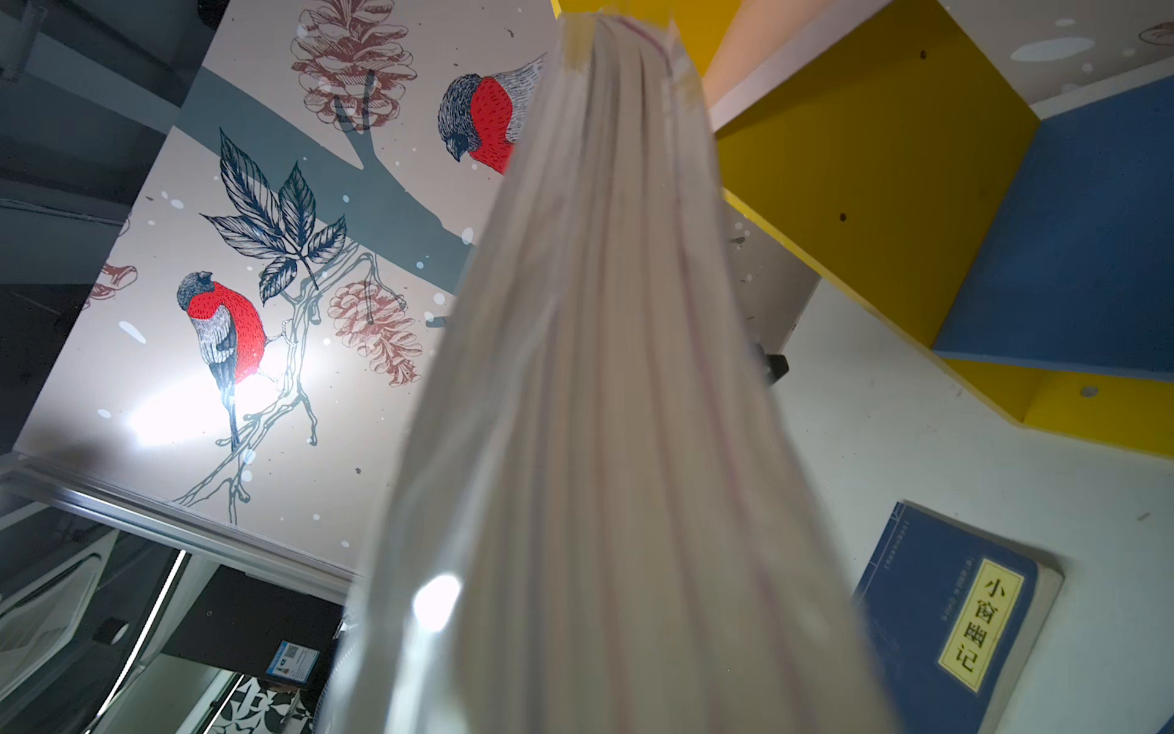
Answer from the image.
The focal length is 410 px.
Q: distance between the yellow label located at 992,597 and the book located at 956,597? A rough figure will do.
I get 3 cm.
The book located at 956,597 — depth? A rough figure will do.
Somewhere near 35 cm.
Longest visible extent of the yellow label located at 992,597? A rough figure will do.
Somewhere around 9 cm.
